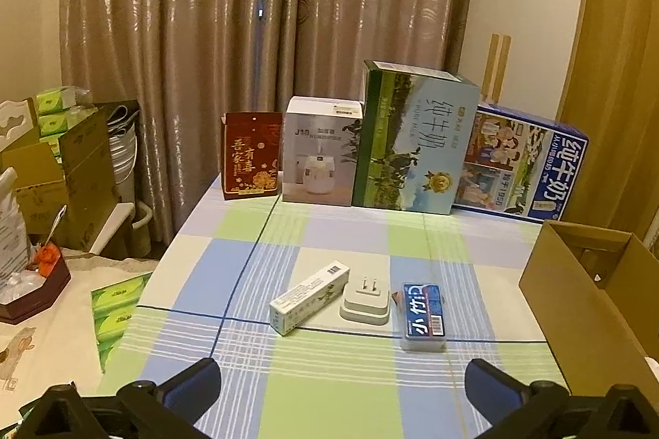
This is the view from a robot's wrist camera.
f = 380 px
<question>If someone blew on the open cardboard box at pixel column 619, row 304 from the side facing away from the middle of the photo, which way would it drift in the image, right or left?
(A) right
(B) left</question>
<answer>B</answer>
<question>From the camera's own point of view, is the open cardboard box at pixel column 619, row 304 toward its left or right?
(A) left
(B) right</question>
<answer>B</answer>
